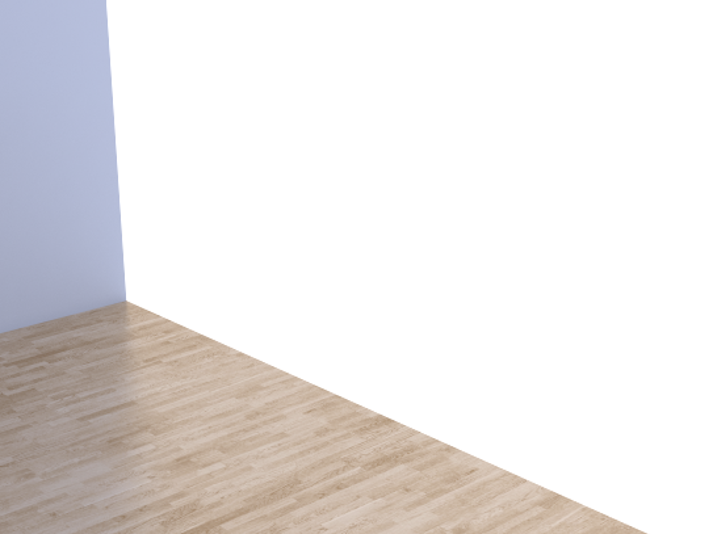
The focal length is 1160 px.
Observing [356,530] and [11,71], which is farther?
[11,71]

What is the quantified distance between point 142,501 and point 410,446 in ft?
2.51

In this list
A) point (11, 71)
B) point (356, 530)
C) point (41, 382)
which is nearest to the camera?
point (356, 530)

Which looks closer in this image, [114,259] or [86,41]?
[86,41]

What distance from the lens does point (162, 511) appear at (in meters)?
2.84

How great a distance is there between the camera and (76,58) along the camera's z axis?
157 inches

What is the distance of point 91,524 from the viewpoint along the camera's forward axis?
2.77 metres

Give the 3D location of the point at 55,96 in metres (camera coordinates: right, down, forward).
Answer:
(-1.03, -0.58, 3.97)

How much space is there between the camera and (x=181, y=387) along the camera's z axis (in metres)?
3.57

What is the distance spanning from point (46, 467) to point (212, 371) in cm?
77

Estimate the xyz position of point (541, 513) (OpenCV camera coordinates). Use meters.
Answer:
(0.46, 0.61, 2.86)

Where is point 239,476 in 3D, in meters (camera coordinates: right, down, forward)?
(-0.31, 0.55, 3.02)

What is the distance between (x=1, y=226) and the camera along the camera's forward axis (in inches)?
155

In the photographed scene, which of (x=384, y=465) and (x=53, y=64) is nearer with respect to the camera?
(x=384, y=465)

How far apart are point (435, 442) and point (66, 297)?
1626mm

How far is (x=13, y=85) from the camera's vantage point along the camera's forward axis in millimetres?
3854

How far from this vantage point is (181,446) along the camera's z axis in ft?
10.4

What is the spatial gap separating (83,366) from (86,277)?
57 cm

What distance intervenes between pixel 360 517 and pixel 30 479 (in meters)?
0.88

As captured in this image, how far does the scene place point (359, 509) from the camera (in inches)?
113

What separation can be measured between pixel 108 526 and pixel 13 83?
173 centimetres

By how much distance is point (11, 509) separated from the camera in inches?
112

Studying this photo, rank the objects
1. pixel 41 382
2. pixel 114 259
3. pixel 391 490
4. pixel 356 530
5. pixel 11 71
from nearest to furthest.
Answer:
1. pixel 356 530
2. pixel 391 490
3. pixel 41 382
4. pixel 11 71
5. pixel 114 259
